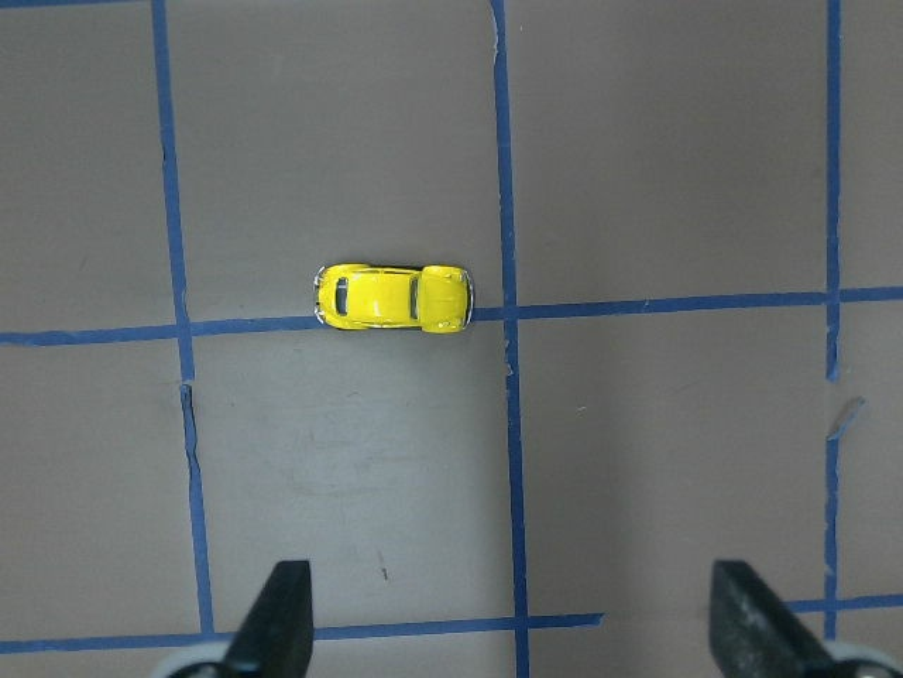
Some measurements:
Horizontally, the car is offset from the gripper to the left.
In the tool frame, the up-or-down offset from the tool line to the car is 56 mm up.
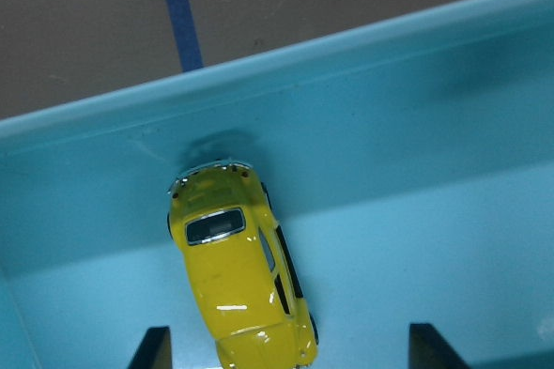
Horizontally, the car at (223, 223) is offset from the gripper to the left.
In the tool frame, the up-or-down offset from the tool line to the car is 38 mm up.
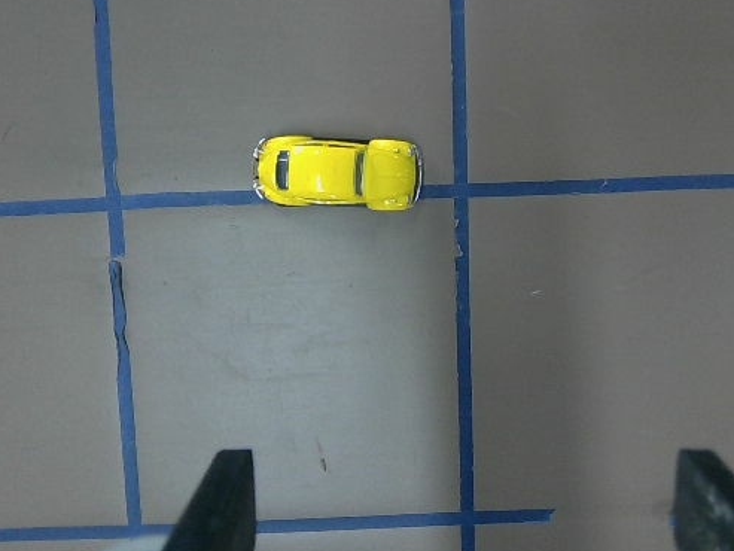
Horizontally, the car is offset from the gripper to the left.
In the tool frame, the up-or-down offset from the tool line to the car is 56 mm up.
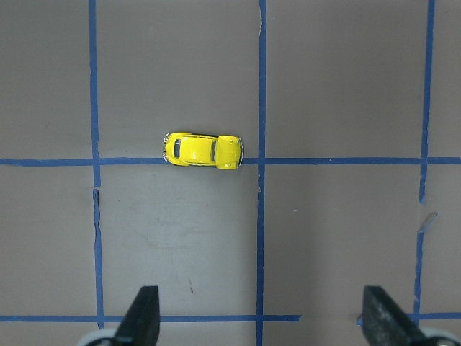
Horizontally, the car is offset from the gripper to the left.
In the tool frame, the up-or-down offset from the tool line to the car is 59 mm up.
